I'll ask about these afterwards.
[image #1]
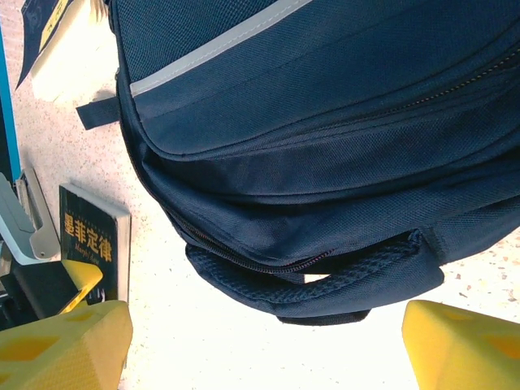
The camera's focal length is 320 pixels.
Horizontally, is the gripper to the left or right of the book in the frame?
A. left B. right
B
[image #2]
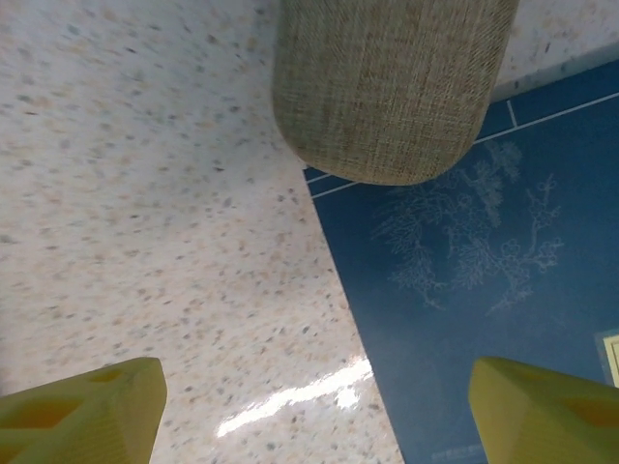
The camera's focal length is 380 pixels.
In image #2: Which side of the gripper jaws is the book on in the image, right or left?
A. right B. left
A
